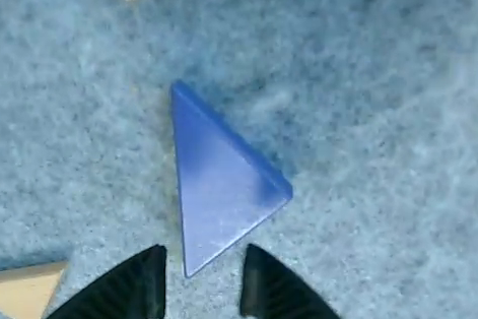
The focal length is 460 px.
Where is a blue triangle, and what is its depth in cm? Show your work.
Position in the image: (231, 189)
Edge pixels: (178, 179), (279, 171)
Span in pixels = sqrt((279 - 178)^2 + (179 - 171)^2) = 101 px
Real span ≈ 3.0 cm
Depth = focal length * real span / span in pixels = 460 * 3.0 / 101 = 13.7 cm
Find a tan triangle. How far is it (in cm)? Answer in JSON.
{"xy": [19, 292], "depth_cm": 17.2}
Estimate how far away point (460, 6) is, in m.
0.115
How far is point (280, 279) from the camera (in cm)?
11.3
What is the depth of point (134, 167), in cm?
15.0
